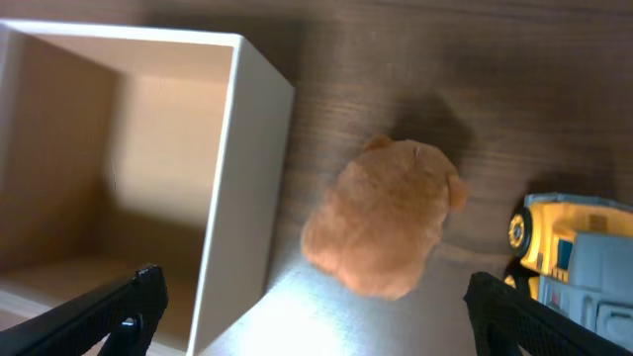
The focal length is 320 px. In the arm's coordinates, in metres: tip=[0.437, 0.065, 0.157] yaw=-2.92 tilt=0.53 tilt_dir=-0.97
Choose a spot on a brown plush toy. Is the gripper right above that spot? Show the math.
Brown plush toy: at (381, 227)
Going straight down, the gripper lands at: (347, 247)
Error right in the picture ≈ 0.019 m
Error up in the picture ≈ 0.012 m
Picture right, in the arm's axes = (cos(yaw), sin(yaw)) = (cos(-2.92), sin(-2.92)) = (-0.976, -0.220)
Picture up, in the arm's axes = (-sin(yaw), cos(yaw)) = (0.220, -0.976)
Move = error right × picture right + error up × picture up = 0.019 × (-0.976, -0.220) + 0.012 × (0.220, -0.976) = (-0.016, -0.016) m
New position = tip + move = (0.437, 0.065) + (-0.016, -0.016) = (0.421, 0.049) m
Distance to move = √((-0.016)² + (-0.016)²) = 0.023 m
Lined up (within 0.02 m)? 0.023 ≥ 0.02, so no
